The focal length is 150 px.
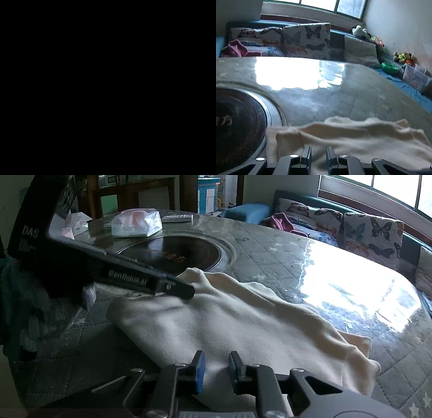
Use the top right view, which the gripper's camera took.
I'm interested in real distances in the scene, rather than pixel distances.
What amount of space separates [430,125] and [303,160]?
1.373ft

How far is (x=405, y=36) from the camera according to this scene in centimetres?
217.9

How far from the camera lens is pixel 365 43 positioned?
7.290ft

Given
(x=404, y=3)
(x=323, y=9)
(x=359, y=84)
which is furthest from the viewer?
(x=323, y=9)

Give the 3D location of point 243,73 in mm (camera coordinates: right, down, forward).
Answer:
(-210, -43, 367)

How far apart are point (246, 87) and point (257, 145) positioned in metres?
0.168

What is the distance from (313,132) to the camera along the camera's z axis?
199mm

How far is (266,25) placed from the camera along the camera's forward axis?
65.07 inches

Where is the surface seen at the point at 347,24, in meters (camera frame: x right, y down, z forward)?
(0.462, -1.277, 2.896)

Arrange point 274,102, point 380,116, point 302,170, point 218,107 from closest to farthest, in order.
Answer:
point 302,170
point 218,107
point 274,102
point 380,116

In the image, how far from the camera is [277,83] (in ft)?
1.173

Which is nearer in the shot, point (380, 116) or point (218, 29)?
point (380, 116)

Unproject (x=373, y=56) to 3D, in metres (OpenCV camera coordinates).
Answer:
(0.772, -0.499, 2.286)

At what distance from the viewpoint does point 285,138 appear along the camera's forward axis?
0.177 m

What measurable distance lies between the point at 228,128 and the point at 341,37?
2122 millimetres

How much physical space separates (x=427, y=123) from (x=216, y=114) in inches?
19.94

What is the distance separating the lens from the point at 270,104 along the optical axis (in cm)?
27.7

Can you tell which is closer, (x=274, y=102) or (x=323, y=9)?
(x=274, y=102)

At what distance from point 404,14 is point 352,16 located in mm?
1132

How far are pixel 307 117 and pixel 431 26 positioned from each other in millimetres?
2403

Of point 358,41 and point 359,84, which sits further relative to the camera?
point 358,41

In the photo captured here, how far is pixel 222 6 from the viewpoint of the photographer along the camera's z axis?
4.438 ft

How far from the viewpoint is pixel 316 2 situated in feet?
8.385
